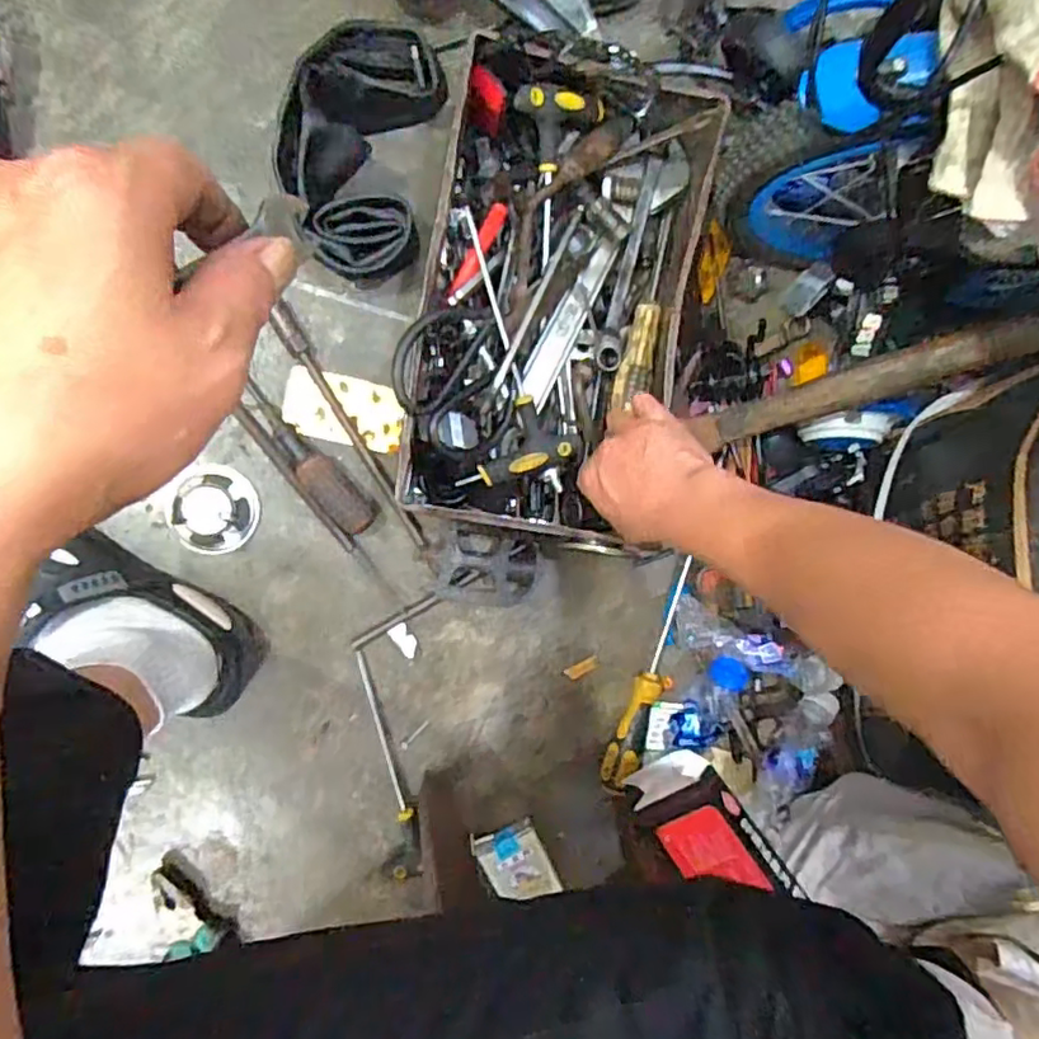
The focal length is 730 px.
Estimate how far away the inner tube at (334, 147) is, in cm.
59.8
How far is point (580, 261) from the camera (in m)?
0.552
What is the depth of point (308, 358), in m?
0.631
